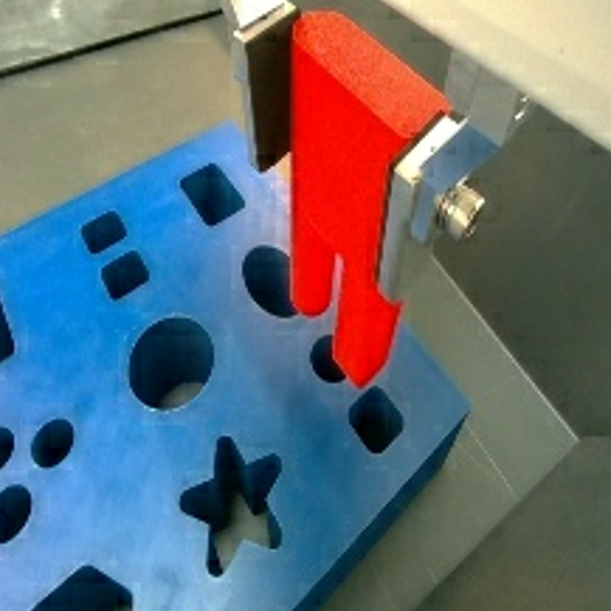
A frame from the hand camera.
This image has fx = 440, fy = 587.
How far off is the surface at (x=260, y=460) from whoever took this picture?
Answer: 20.3 cm
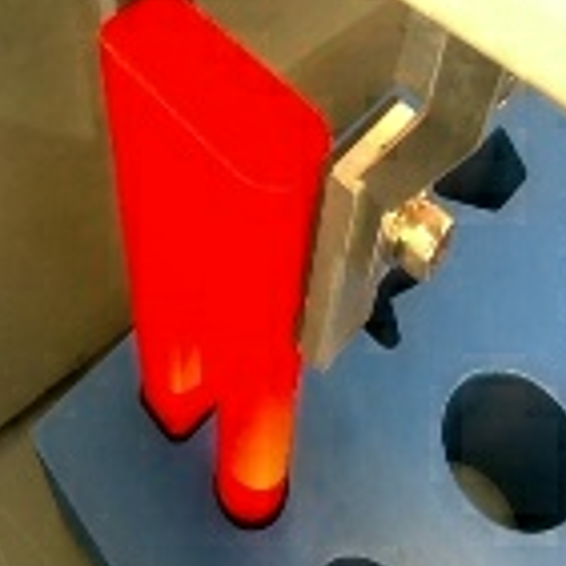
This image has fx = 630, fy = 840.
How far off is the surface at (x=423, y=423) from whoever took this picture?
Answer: 20.5 cm
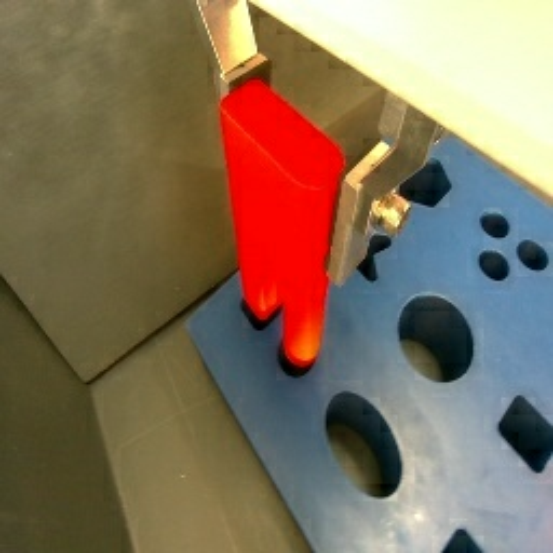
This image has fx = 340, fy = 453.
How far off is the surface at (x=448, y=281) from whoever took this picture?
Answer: 21.2 cm
